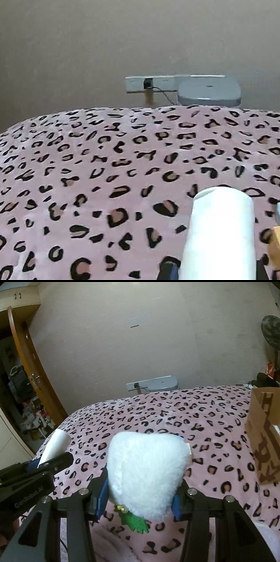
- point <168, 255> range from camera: 35.2 centimeters
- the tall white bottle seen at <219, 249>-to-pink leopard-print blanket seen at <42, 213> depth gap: 36.6 centimeters
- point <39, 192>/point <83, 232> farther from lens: Point <39, 192>
